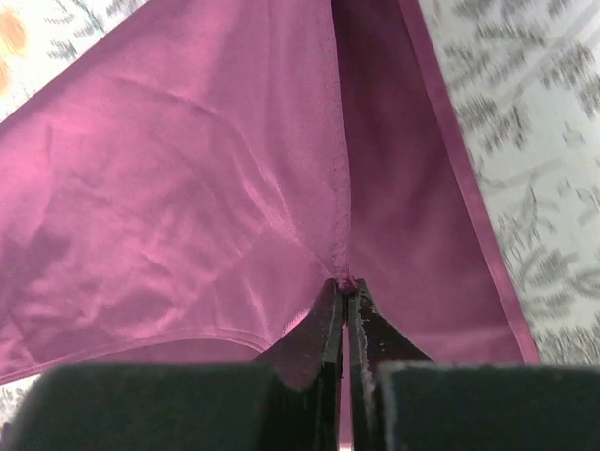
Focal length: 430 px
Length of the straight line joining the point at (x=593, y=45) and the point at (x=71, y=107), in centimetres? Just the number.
28.3

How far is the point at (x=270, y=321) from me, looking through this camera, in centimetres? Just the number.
27.0

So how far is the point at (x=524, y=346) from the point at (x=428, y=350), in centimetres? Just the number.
5.1

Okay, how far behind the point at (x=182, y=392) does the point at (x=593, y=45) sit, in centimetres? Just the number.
11.1

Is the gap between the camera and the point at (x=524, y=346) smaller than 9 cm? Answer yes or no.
No

